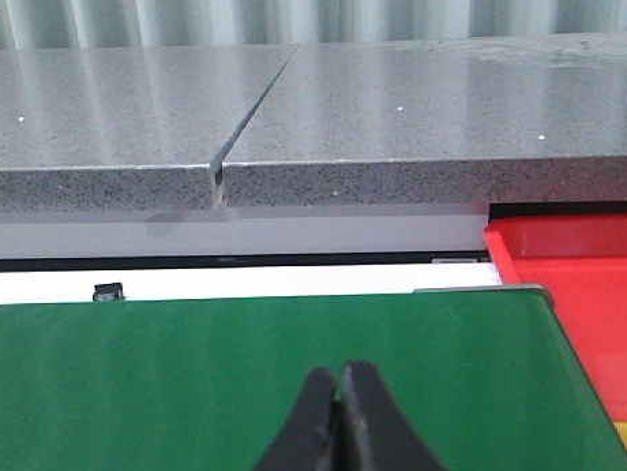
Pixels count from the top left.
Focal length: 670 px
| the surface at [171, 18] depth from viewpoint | 110.6 centimeters. |
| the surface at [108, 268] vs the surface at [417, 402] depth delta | 29.7 centimeters. |
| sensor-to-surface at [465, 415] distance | 28.9 centimeters. |
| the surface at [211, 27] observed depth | 110.3 centimeters. |
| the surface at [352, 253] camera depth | 58.1 centimeters. |
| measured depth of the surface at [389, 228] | 56.6 centimeters. |
